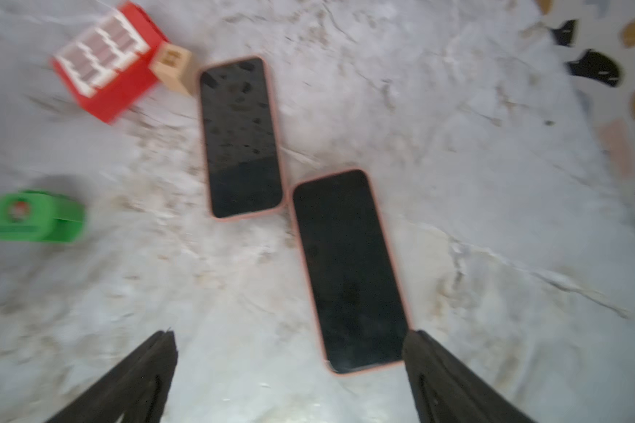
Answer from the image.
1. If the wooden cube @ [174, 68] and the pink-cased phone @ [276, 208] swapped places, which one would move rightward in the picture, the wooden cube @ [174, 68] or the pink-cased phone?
The wooden cube
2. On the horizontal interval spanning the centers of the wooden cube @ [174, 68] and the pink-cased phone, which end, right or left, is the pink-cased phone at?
Right
